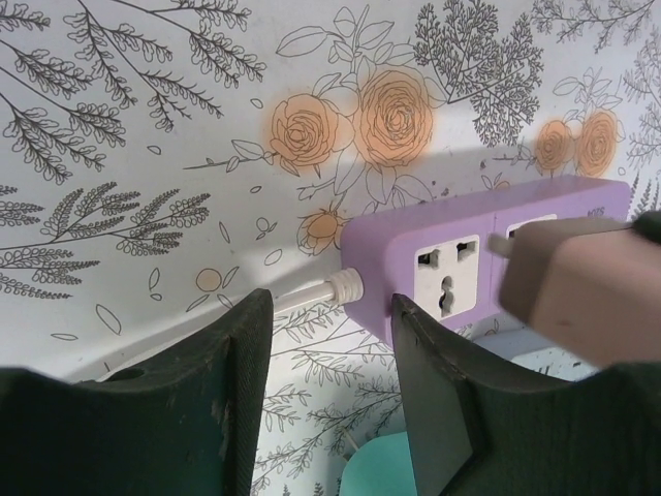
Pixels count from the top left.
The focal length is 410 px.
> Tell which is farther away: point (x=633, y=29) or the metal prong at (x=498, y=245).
point (x=633, y=29)
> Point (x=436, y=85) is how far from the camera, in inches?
6.8
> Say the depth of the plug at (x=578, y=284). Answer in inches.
3.4
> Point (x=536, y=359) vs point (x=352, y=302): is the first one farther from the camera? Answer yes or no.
Yes.
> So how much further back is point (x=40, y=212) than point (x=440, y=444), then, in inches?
1.7
